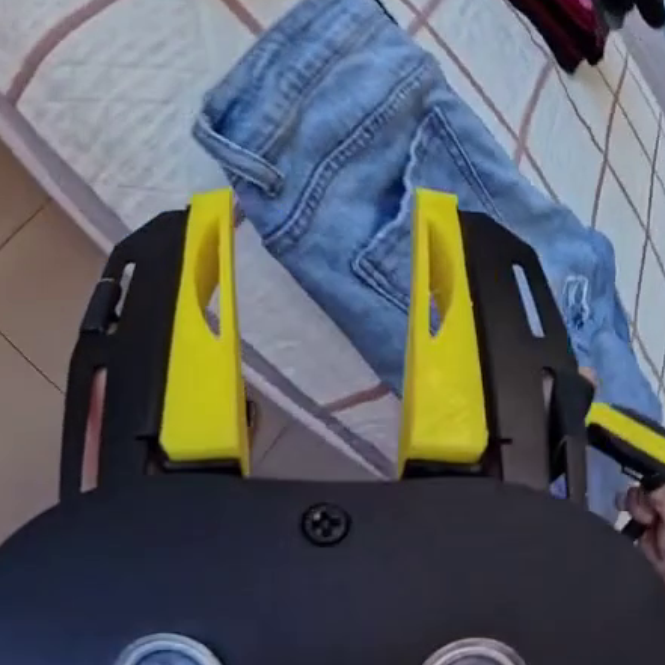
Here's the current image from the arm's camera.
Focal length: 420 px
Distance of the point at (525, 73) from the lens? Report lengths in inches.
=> 21.5
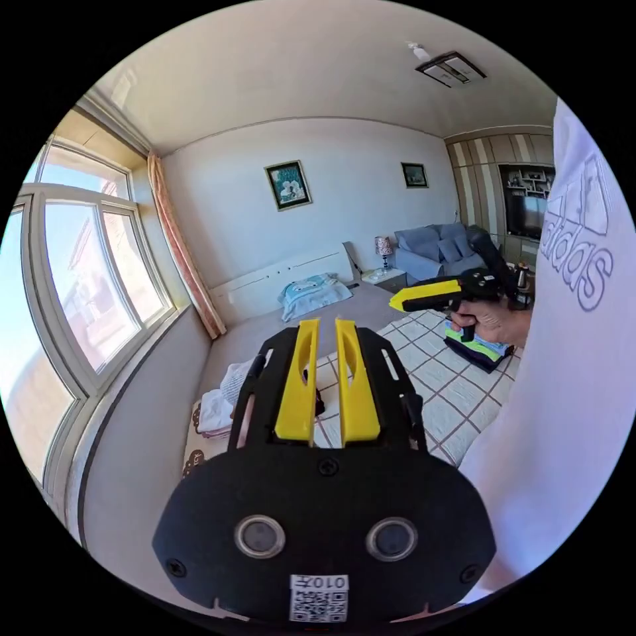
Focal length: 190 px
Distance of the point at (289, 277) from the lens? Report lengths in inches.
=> 106.9
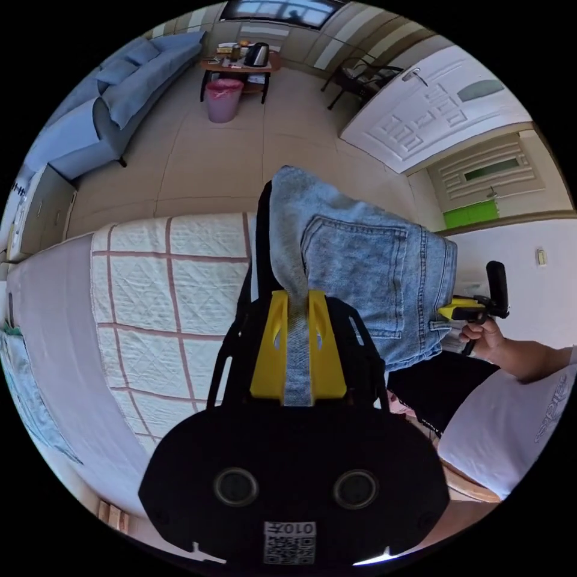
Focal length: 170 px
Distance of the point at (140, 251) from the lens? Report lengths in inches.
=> 9.3
